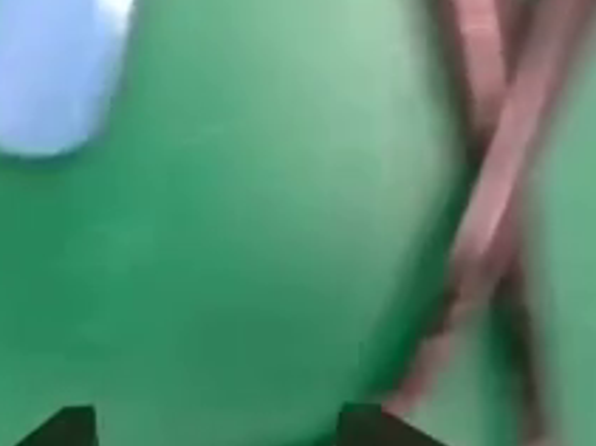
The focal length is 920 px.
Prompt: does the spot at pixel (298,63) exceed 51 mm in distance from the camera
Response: yes

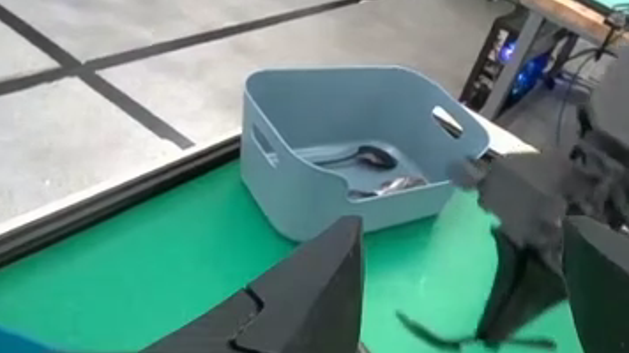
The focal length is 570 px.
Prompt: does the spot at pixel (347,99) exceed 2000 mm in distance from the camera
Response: no

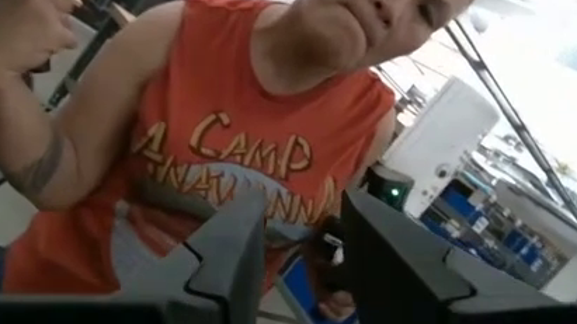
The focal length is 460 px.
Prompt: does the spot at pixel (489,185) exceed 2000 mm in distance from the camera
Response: yes

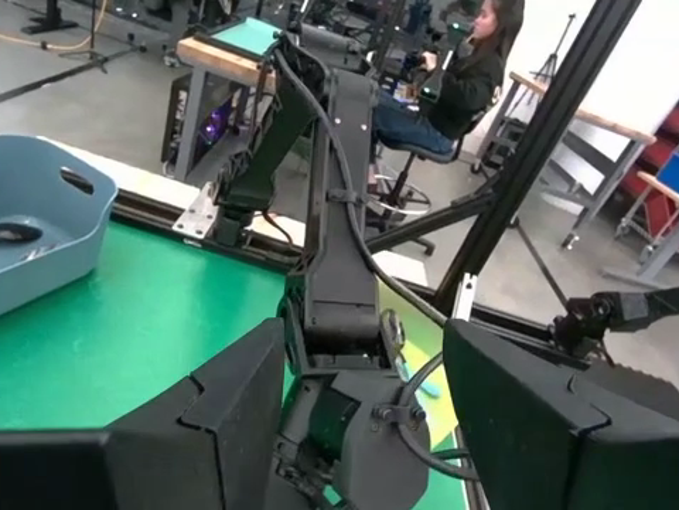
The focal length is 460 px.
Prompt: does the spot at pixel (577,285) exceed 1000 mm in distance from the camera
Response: yes

